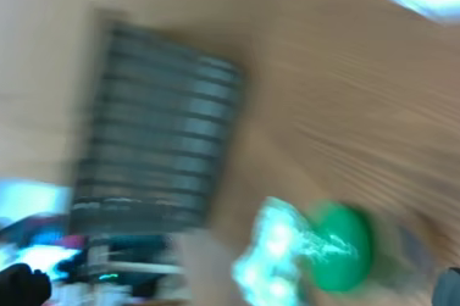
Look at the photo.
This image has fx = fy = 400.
Q: Centered and lined up on top of the green lid, would the grey basket at (165,106) extend past both ends of it?
A: yes
B: no
A: A
Q: Is it false that the grey basket at (165,106) is smaller than the green lid in real life?
A: no
B: yes
A: B
Q: Starting from the middle of the photo, should the arm slide right or left to touch the green lid?
A: right
B: left
A: A
